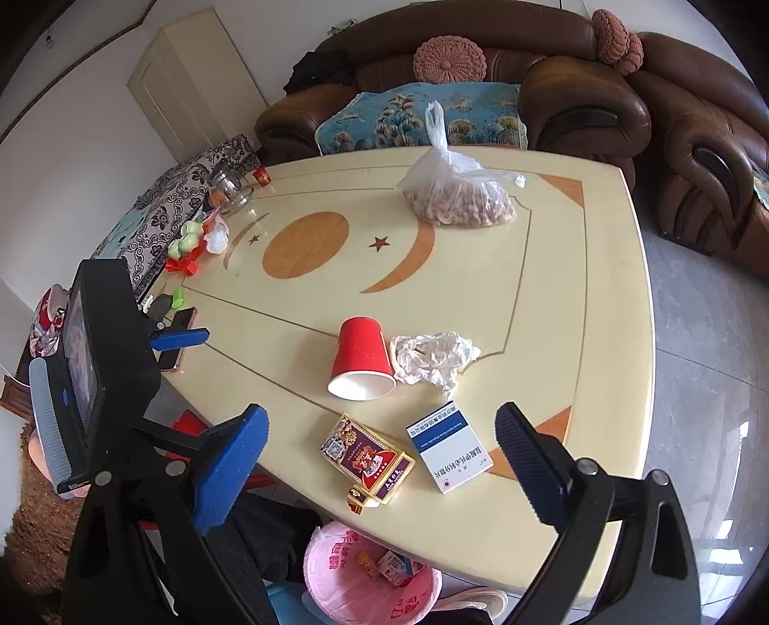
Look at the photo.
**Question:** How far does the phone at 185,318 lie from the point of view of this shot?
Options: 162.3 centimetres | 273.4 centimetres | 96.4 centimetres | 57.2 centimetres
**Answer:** 57.2 centimetres

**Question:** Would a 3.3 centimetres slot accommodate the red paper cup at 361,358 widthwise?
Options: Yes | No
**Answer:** No

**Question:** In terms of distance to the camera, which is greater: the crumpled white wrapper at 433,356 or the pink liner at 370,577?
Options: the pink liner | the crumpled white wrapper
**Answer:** the pink liner

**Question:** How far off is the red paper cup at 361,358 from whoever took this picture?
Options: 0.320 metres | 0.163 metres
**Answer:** 0.320 metres

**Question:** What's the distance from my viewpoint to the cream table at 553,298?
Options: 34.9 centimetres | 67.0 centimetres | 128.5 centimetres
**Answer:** 34.9 centimetres

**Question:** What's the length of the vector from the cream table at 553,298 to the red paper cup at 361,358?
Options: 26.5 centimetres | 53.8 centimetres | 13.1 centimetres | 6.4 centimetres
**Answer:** 26.5 centimetres

